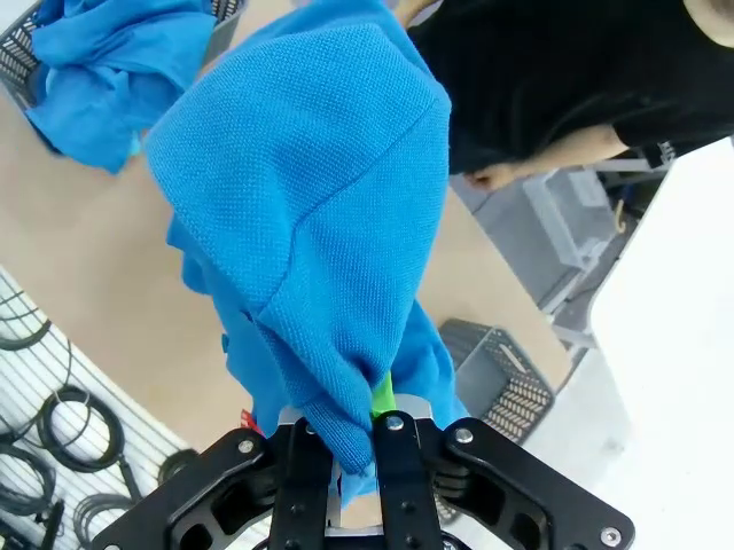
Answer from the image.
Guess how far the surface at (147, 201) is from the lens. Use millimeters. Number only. 517
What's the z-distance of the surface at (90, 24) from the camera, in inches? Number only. 12.6
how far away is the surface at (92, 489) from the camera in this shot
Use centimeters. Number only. 61.9
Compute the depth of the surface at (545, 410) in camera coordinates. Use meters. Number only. 0.678
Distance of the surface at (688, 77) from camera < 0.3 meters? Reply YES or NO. NO
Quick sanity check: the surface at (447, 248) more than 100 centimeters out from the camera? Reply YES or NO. NO
